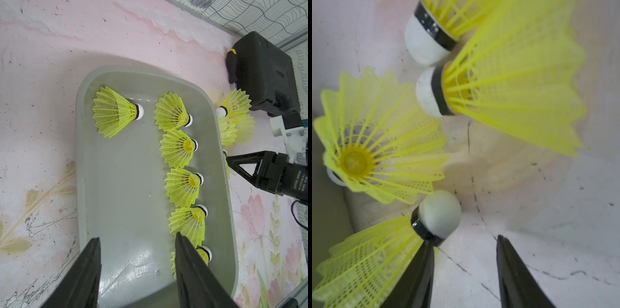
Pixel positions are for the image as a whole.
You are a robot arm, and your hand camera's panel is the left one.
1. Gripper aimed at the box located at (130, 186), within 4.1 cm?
No.
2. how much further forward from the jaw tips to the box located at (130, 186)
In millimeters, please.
The box located at (130, 186): 164 mm.
